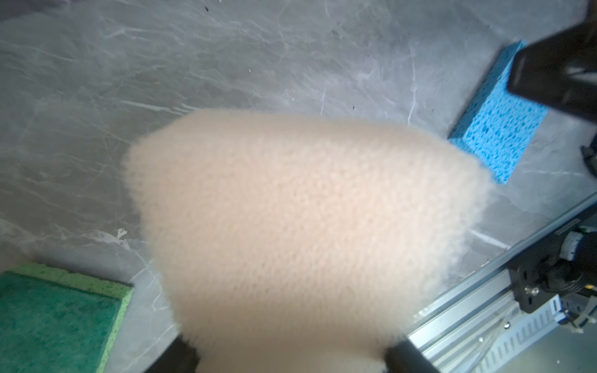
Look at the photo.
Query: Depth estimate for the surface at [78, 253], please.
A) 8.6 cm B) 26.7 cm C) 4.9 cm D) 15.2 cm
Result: D
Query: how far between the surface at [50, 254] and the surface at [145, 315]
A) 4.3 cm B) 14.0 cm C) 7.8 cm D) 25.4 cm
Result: C
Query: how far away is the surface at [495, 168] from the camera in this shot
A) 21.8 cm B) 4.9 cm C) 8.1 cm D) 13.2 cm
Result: A
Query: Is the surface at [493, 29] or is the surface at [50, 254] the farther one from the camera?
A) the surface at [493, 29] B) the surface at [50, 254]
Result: A
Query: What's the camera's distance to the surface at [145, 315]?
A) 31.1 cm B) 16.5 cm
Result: B
